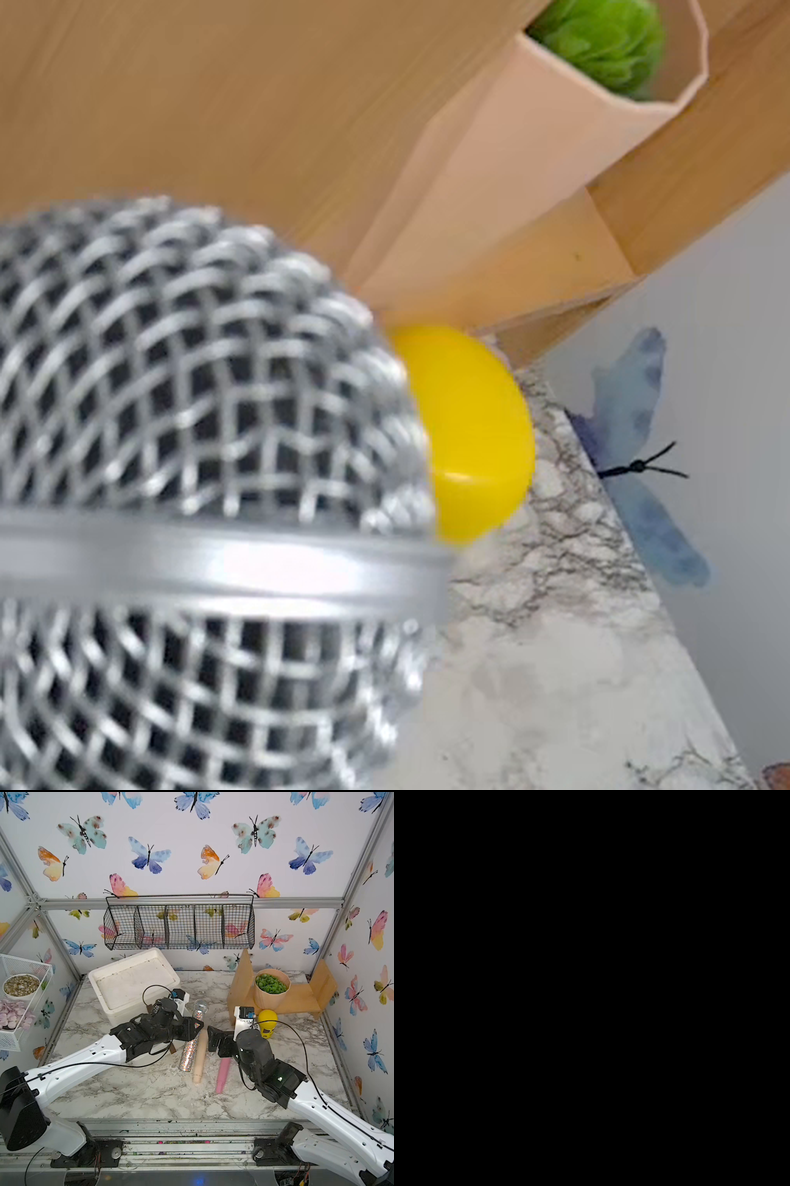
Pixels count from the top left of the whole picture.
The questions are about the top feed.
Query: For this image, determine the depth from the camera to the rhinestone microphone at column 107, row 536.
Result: 5.9cm.
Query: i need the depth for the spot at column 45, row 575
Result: 5.8cm.
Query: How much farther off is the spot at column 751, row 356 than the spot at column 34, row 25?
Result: 39.0cm.
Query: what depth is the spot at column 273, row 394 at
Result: 6.7cm.
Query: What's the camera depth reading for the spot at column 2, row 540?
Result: 5.8cm.
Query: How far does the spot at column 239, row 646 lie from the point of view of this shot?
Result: 6.3cm.
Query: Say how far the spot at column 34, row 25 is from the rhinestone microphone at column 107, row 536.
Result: 23.9cm.
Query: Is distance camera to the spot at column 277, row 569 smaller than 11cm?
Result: Yep.
